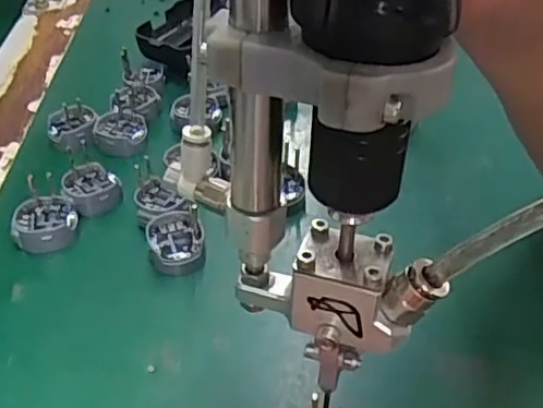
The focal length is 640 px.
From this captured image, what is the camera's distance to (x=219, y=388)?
0.242 meters

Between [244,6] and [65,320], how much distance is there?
0.174m

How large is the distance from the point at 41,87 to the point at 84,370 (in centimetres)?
22.9

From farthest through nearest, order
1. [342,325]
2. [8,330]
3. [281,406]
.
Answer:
[8,330] → [281,406] → [342,325]

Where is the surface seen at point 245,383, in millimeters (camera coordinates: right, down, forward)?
(-10, 67, 241)

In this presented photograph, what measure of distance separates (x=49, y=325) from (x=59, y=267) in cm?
3.5

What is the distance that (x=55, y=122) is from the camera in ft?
1.192

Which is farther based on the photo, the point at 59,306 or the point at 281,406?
the point at 59,306

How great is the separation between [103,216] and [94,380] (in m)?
0.097

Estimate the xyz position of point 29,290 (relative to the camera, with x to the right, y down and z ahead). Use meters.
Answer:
(-0.104, 0.037, 0.277)

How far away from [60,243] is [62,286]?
24 millimetres

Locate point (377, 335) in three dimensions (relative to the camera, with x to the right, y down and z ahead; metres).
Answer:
(0.028, 0.035, 0.171)

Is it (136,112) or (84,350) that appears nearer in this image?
(84,350)

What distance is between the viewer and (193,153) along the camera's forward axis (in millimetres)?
175

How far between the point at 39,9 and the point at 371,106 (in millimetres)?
452

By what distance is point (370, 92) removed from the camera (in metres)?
0.123

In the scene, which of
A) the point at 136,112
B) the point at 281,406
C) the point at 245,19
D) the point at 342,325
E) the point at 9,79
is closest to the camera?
the point at 245,19

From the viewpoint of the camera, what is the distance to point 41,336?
0.256 m

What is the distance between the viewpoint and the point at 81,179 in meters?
0.321

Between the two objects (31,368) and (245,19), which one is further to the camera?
(31,368)

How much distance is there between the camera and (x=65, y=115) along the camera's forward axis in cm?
36.3

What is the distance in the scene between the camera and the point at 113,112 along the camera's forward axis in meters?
0.363

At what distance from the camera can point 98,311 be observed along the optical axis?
26.8 centimetres
